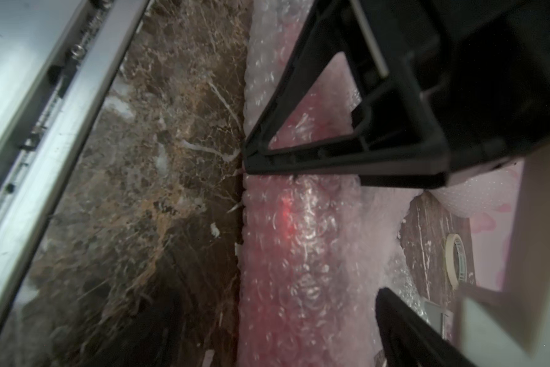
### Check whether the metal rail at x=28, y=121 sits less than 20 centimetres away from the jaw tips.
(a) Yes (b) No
a

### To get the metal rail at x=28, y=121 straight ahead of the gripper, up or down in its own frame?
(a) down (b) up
b

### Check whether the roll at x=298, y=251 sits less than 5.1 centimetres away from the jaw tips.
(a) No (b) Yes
b

